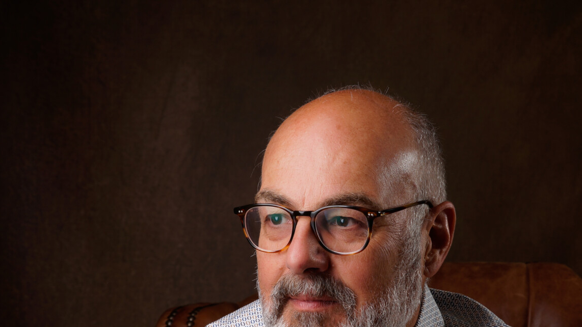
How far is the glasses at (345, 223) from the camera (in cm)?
148.6
